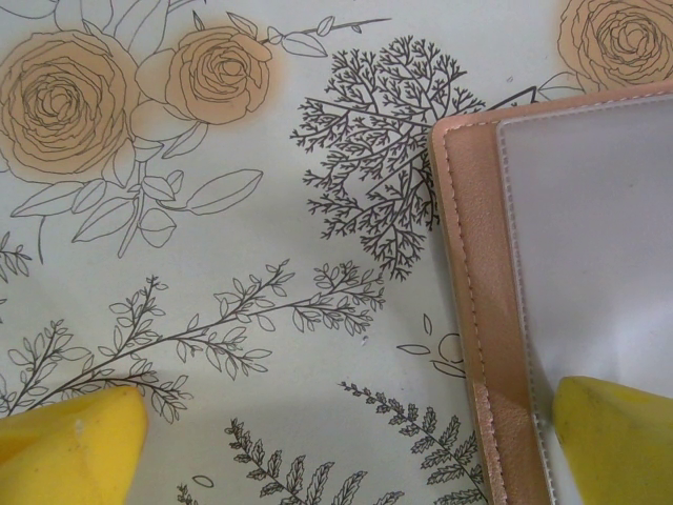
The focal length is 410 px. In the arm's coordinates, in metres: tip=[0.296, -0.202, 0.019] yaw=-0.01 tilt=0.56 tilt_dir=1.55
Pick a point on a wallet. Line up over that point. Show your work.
Wallet: at (554, 189)
Going straight down, the gripper lands at: (347, 398)
Gap right in the picture ≈ 0.050 m
Gap up in the picture ≈ 0.048 m
Picture right, in the arm's axes = (cos(yaw), sin(yaw)) = (cos(-0.01), sin(-0.01)) = (1.000, -0.010)
Picture up, in the arm's axes = (-sin(yaw), cos(yaw)) = (0.010, 1.000)
Move = gap right * picture right + gap up * picture up = 0.050 * (1.000, -0.010) + 0.048 * (0.010, 1.000) = (0.050, 0.048) m
Target = tip + move = (0.296, -0.202) + (0.050, 0.048) = (0.346, -0.154) m
Distance to move = sqrt(0.050^2 + 0.048^2) = 0.069 m
Lined up already (within 0.02 m)? 0.069 >= 0.02, so no
